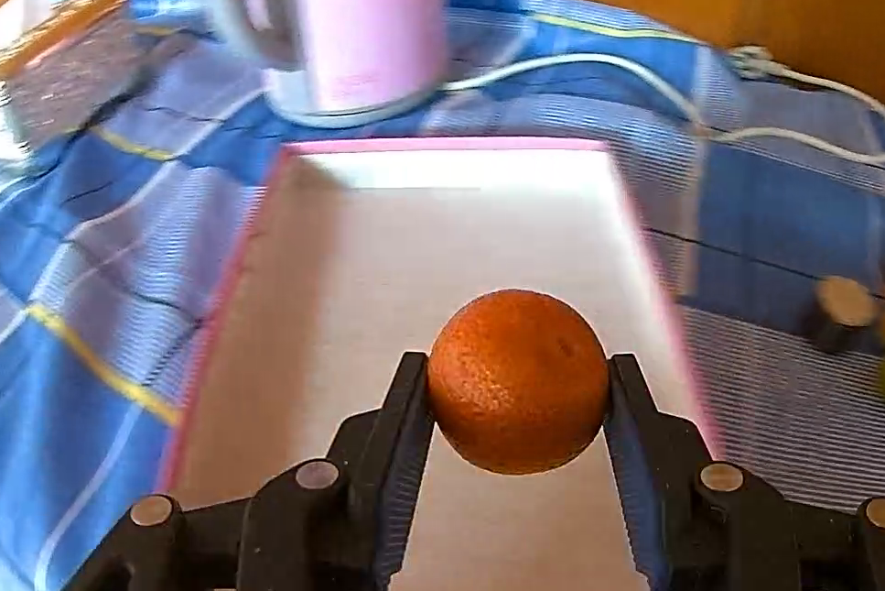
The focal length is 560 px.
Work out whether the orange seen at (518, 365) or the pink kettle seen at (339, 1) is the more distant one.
the pink kettle

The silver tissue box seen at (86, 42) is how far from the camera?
354 millimetres

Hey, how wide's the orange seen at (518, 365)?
36 millimetres

